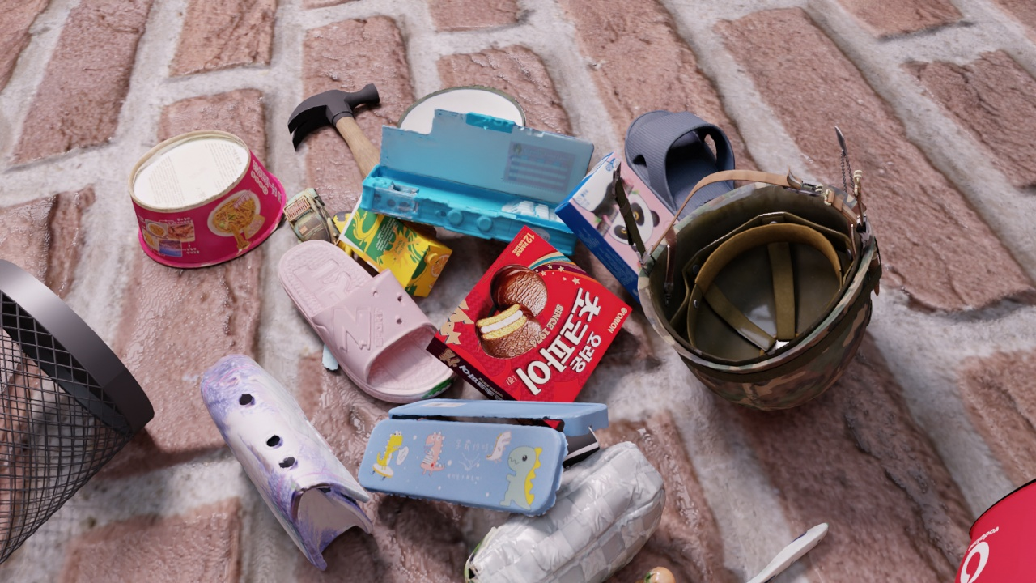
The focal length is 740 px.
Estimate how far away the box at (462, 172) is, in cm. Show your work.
Edge pixels: (361, 194), (576, 237)
Physical size parallel to the image plane ≈ 22.8 cm
Size in pixels = √((576 - 361)² + (237 - 194)²) = 219 px
Depth = focal length × physical size / size in pixels = 740 × 22.8 / 219 = 77.0 cm
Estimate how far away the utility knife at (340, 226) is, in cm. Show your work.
Edge pixels: (344, 212), (332, 371)
Physical size parallel to the image plane ≈ 17.4 cm
Size in pixels = √((344 - 332)² + (371 - 212)²) = 159 px
Depth = focal length × physical size / size in pixels = 740 × 17.4 / 159 = 81.0 cm
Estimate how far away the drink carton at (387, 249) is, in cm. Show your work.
Edge pixels: (345, 214), (438, 277)
Physical size parallel to the image plane ≈ 12.0 cm
Size in pixels = √((438 - 345)² + (277 - 214)²) = 112 px
Depth = focal length × physical size / size in pixels = 740 × 12.0 / 112 = 79.3 cm
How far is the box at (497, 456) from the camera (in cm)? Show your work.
Edge pixels: (366, 444), (594, 452)
Physical size parallel to the image plane ≈ 18.3 cm
Size in pixels = √((594 - 366)² + (452 - 444)²) = 228 px
Depth = focal length × physical size / size in pixels = 740 × 18.3 / 228 = 59.4 cm
